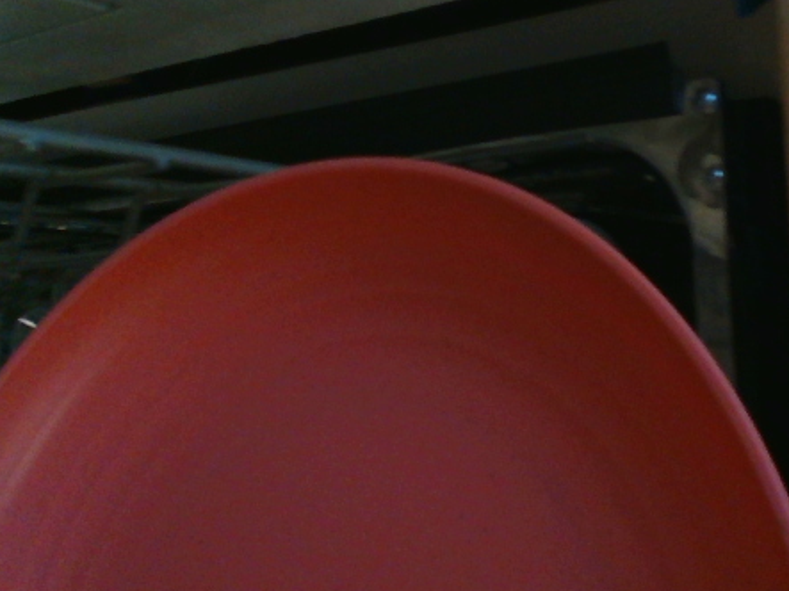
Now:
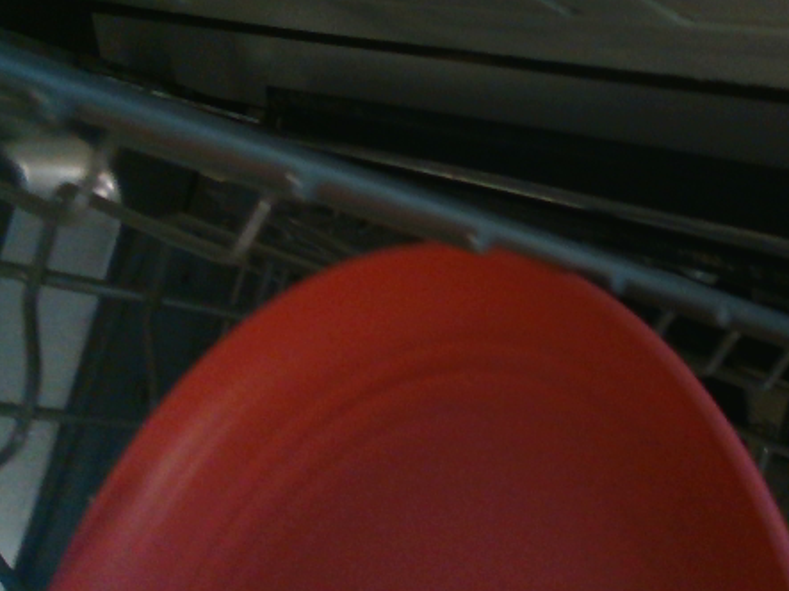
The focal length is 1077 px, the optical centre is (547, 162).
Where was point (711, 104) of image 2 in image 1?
[292, 69]
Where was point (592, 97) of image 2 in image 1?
[205, 95]
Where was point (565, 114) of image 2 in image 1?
[192, 119]
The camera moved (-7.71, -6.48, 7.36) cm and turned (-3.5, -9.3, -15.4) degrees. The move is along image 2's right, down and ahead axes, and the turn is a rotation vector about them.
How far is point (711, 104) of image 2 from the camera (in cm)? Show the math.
In image 1: (292, 69)
Lens distortion: small
With the camera's turn undone = (292, 69) rotated by (3.5, 9.3, 15.4) degrees = (510, -35)
Parallax in x = 510 - 711 = -201 px
Pixels from centre = 510 - 547 = -37 px
Depth = (focal length × move right - pixels from centre × move ahead) / parallax = (1077 × (-7.71) - (-37) × 7.36) / (-201) = (-8303.67 - (-272.32)) / (-201) = -8031.35 / (-201) = 40.0 cm
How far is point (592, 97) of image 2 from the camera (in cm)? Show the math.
In image 1: (205, 95)
Lens distortion: small
With the camera's turn undone = (205, 95) rotated by (3.5, 9.3, 15.4) degrees = (423, -30)
Parallax in x = 423 - 592 = -169 px
Pixels from centre = 423 - 547 = -124 px
Depth = (focal length × move right - pixels from centre × move ahead) / parallax = (1077 × (-7.71) - (-124) × 7.36) / (-169) = (-8303.67 - (-912.64)) / (-169) = -7391.03 / (-169) = 43.7 cm
